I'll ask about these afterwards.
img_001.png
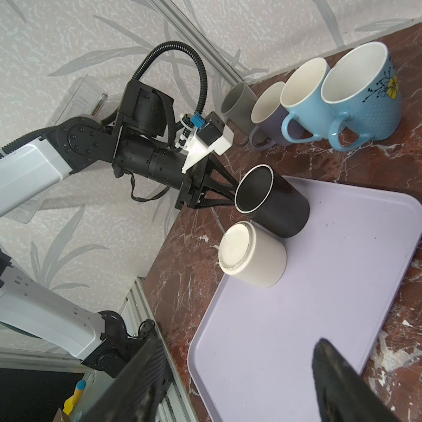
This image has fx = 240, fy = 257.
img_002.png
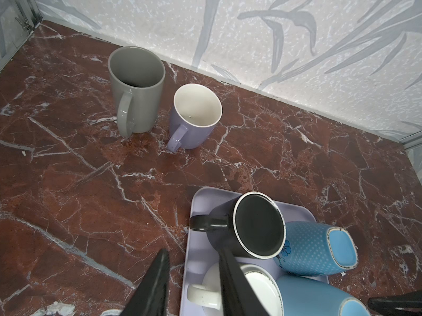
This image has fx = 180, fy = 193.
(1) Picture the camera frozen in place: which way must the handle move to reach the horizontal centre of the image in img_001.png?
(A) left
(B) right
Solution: A
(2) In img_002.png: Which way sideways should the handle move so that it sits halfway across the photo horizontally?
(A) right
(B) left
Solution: A
